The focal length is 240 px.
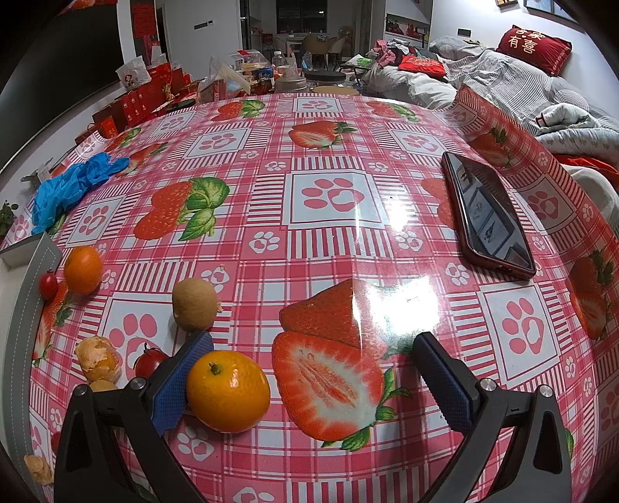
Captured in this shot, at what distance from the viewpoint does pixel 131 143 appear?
0.297m

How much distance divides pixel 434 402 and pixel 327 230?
0.397ft

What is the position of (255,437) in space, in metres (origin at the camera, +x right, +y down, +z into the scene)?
(-0.025, 0.077, 0.084)

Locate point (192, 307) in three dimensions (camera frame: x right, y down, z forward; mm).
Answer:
(-58, 21, 105)

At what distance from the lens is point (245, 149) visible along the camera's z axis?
0.231 meters

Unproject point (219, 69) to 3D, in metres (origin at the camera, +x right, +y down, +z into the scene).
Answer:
(-0.245, -0.518, 0.441)

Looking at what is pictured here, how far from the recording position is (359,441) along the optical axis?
0.083 metres

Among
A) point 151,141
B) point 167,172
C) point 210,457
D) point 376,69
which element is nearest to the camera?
point 210,457

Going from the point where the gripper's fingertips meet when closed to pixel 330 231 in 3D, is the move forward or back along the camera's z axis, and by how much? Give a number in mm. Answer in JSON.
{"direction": "forward", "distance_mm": 26}

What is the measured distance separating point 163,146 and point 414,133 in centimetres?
35.3

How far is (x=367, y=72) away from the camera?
1.598 meters

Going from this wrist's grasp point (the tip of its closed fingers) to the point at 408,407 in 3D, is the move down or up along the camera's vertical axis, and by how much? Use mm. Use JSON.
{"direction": "down", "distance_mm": 33}

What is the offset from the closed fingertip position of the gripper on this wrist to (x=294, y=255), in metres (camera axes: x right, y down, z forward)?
(-0.010, -0.040, 0.014)

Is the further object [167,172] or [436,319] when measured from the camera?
[167,172]

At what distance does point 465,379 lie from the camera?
0.217 feet

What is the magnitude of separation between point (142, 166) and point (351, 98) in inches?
14.52

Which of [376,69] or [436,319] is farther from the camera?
[376,69]

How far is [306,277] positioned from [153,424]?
10.6 centimetres

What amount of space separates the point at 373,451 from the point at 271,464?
0.046 meters

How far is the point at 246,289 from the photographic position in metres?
0.130

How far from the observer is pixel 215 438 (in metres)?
0.082

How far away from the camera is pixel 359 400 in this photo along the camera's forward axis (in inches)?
3.75

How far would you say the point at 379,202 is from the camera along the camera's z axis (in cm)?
17.6

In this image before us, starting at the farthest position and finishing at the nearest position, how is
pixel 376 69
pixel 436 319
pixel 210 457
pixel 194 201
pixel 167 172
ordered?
pixel 376 69, pixel 167 172, pixel 194 201, pixel 436 319, pixel 210 457

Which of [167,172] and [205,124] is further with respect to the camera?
[205,124]

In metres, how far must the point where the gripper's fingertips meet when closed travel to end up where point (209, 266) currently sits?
0.072

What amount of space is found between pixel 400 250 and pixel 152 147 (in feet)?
1.168
